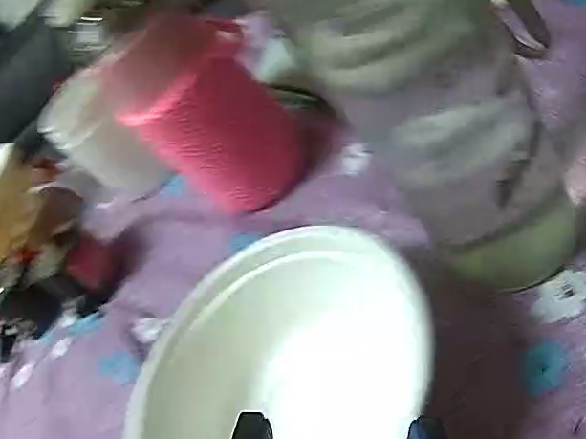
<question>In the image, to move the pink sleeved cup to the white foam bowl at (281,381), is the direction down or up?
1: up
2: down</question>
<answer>2</answer>
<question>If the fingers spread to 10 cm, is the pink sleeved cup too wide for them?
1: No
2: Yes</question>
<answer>1</answer>
